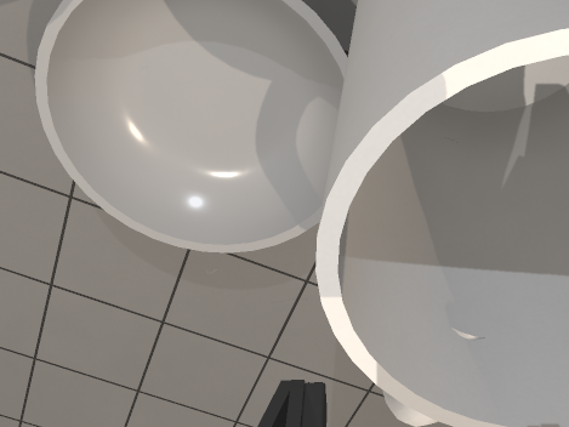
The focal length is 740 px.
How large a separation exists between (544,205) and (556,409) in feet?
0.189

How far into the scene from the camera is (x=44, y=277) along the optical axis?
264mm

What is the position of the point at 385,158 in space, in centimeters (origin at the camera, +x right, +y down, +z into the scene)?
(2.1, -1.2, 15.5)

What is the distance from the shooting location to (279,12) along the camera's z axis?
187 millimetres

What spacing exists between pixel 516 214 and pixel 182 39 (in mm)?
100

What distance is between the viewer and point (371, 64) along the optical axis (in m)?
0.105

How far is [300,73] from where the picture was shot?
20.2 cm

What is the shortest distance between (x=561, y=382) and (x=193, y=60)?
131mm

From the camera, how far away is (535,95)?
0.196m

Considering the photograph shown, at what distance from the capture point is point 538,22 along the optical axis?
3.15 inches

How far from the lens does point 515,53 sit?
79mm

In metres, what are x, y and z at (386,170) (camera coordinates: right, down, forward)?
(0.021, -0.009, 0.152)

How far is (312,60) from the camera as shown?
195mm

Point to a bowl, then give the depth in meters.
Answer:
[193, 101], 0.212 meters
